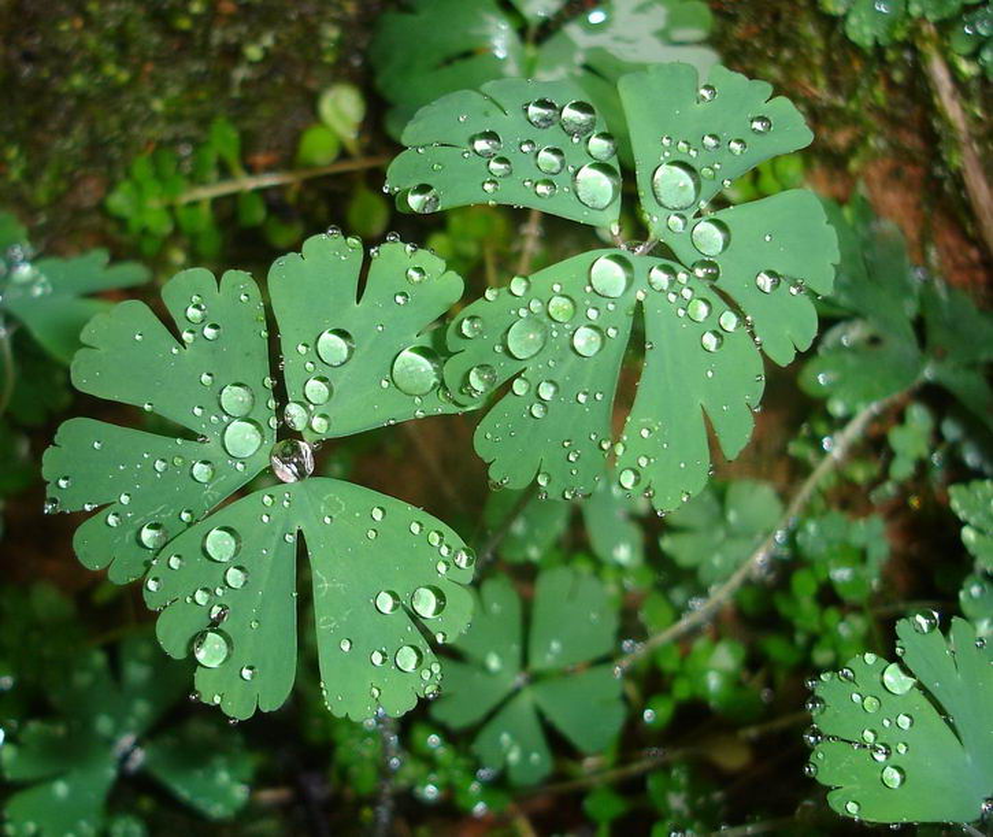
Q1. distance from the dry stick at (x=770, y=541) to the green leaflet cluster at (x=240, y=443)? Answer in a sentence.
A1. I get 0.082 m.

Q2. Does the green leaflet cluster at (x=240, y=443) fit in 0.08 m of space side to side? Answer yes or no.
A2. Yes.

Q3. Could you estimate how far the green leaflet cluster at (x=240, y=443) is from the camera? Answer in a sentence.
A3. It's roughly 0.130 m from the lens.

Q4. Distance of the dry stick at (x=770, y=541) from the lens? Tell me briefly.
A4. 0.169 m from the camera.

